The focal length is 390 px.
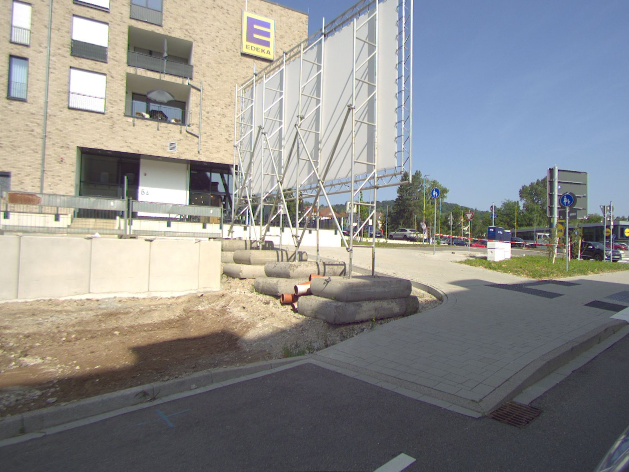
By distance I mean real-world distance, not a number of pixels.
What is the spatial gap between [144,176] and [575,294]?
85.7ft

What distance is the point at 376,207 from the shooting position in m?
6.89

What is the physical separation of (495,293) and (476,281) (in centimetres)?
148

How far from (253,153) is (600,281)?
399 inches

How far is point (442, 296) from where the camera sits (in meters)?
8.29

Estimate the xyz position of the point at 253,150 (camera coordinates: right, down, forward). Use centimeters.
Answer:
(-170, -228, 1092)

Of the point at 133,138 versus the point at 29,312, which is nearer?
the point at 29,312

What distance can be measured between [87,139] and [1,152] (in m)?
4.22

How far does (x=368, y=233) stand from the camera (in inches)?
1542

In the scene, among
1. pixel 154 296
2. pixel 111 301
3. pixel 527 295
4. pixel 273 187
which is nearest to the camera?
pixel 111 301

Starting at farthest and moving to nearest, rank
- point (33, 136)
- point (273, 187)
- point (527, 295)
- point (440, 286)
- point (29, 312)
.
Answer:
point (33, 136) → point (273, 187) → point (440, 286) → point (527, 295) → point (29, 312)

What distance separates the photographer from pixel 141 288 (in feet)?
25.1

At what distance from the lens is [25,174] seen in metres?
22.9

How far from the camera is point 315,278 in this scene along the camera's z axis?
6.69m

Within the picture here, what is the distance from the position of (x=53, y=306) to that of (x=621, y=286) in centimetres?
1278

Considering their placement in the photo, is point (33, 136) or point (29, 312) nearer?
point (29, 312)

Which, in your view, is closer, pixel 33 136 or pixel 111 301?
pixel 111 301

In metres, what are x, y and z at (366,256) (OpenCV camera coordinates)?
(1.70, 0.64, 12.66)

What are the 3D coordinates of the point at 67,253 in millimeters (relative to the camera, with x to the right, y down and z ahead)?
(-4253, 288, 6908)

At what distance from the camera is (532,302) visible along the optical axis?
7541 mm

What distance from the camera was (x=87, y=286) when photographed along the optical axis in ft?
23.2

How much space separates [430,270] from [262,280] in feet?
17.4

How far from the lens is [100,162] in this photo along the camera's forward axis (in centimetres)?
3406
